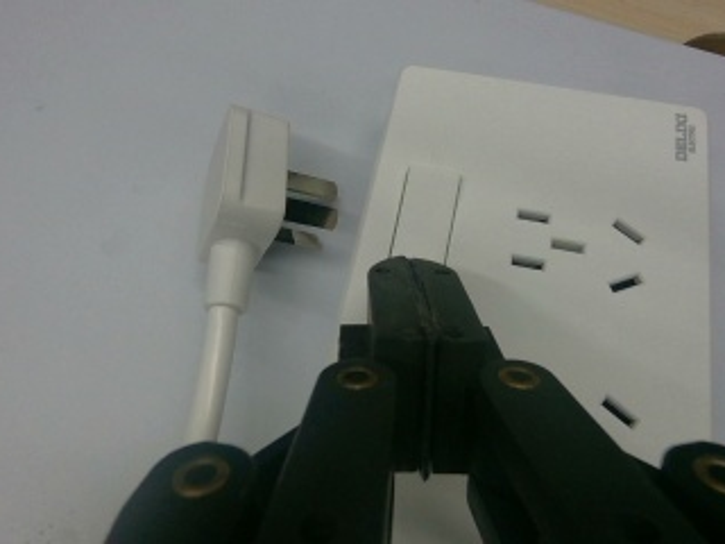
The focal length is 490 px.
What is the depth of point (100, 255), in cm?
15.4
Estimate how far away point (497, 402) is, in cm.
6.7
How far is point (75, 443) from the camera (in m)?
0.133
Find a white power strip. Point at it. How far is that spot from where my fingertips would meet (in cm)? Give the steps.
Where the fingertips would meet: pixel (402, 309), depth ≈ 11.2 cm
White power strip: pixel (540, 187), depth ≈ 12.9 cm
Forward = object depth - fingertip depth = 12.9 - 11.2 = 1.7 cm
Right of the fingertips ≈ 3.8 cm
Down from the fingertips ≈ -3.1 cm
Straight-line distance = √(forward² + right² + down²) = √(1.7² + 3.8² + (-3.1)²) = 5.2 cm
